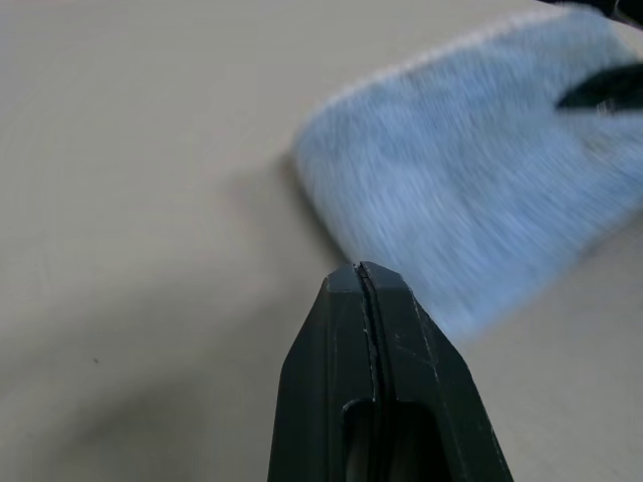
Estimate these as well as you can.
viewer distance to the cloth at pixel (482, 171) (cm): 14
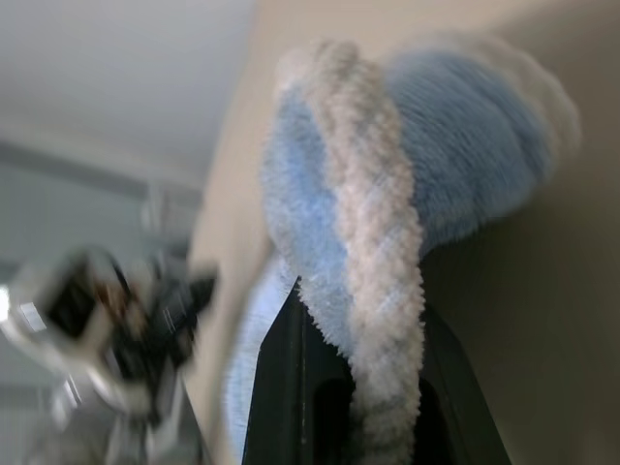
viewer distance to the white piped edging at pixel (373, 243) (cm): 6
